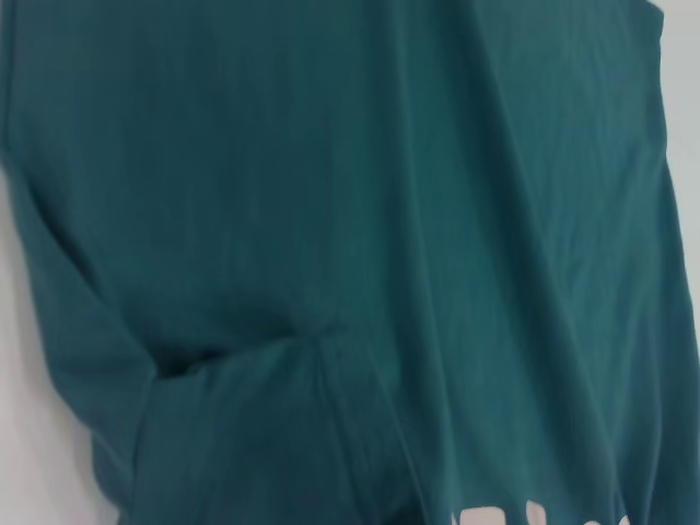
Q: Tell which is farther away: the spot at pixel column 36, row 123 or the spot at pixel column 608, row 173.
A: The spot at pixel column 608, row 173.
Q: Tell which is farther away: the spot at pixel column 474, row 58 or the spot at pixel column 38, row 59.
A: The spot at pixel column 474, row 58.
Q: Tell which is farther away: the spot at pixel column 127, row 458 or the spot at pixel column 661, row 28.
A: The spot at pixel column 661, row 28.
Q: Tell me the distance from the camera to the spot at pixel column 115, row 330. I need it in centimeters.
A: 18.9 centimetres.
